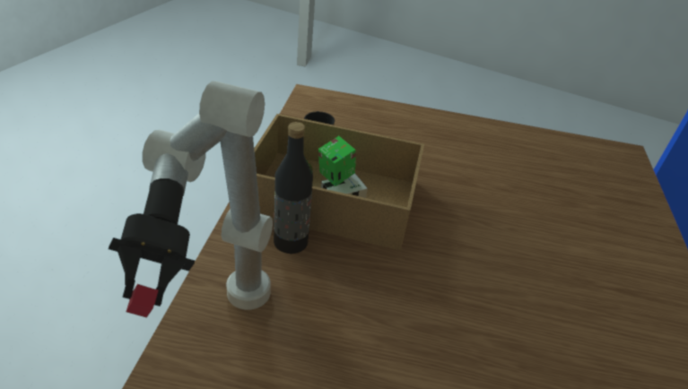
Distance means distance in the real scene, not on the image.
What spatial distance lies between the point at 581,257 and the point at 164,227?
3.131ft

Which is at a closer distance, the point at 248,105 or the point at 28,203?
the point at 248,105

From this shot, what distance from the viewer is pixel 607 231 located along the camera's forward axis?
4.355ft

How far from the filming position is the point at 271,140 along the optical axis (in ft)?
4.430

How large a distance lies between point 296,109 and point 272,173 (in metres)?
0.328

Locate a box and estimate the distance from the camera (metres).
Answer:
[336,160], 1.213 metres

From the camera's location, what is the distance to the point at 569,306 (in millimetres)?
1128

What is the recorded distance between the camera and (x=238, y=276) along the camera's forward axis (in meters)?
1.009

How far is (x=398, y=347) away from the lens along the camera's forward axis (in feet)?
3.310

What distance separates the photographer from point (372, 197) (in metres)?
1.335

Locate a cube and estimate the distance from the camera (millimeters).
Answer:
[142, 300], 630 millimeters

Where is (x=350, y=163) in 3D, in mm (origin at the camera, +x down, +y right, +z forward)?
(-72, 14, 1255)

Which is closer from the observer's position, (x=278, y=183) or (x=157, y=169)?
(x=157, y=169)

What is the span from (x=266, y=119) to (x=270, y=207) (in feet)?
5.666

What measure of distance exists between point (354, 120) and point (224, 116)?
2.980ft

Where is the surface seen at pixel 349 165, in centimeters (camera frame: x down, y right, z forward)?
(-6.8, 1.2, 125.8)

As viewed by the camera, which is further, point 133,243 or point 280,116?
point 280,116

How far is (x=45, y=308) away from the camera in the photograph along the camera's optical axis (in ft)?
5.972

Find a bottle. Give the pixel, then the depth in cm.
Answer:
(292, 195), 106.0 cm

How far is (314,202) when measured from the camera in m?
1.177
